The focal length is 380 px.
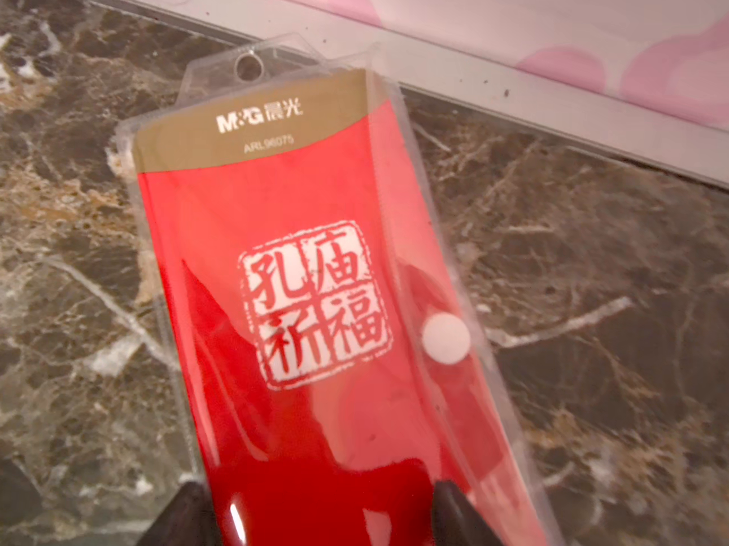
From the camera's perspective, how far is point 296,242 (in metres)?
0.10

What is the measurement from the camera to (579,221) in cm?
12.5

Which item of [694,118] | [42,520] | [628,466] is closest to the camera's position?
[42,520]

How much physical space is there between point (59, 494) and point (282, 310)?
0.240ft

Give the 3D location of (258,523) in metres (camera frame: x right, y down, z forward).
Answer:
(-0.024, 0.052, 0.085)

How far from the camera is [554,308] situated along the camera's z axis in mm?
120

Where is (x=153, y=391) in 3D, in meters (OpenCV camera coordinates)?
(-0.058, 0.030, 0.098)

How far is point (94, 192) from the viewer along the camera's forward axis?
0.340 feet

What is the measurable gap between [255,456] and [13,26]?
0.15 metres

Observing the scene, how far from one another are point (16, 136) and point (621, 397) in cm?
19.3

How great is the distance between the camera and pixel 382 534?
90 mm

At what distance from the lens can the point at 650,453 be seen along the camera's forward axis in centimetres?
11.7

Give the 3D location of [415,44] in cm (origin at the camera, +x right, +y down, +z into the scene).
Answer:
(1.7, -7.3, 12.9)

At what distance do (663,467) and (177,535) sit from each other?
0.408 ft

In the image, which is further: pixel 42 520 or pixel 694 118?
pixel 694 118

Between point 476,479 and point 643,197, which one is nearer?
point 476,479

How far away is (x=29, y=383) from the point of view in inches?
3.69

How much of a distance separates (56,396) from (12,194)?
0.06 m

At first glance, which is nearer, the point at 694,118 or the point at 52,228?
the point at 52,228

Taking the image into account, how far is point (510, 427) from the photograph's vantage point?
0.11 m

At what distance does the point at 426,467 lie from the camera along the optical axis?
0.309 ft

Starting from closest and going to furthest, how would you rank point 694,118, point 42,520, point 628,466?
1. point 42,520
2. point 628,466
3. point 694,118

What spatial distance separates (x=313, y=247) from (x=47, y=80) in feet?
0.33
